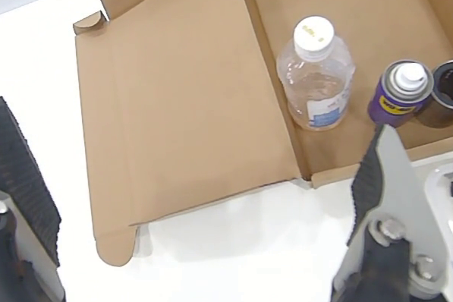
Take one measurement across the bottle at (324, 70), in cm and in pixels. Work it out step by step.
True span ~ 6.3 cm
Edges: (282, 84), (353, 61)
Apparent span = sqrt((353 - 282)**2 + (84 - 61)**2) = 75 px
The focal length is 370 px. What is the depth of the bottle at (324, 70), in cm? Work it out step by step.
Depth = focal length * true span / apparent span = 370 * 6.3 / 75 = 31.1 cm
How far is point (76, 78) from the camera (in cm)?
55.3
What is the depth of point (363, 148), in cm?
41.3
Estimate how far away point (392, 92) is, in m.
0.330
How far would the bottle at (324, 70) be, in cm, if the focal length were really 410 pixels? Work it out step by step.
Depth = focal length * true span / apparent span = 410 * 6.3 / 75 = 34.4 cm
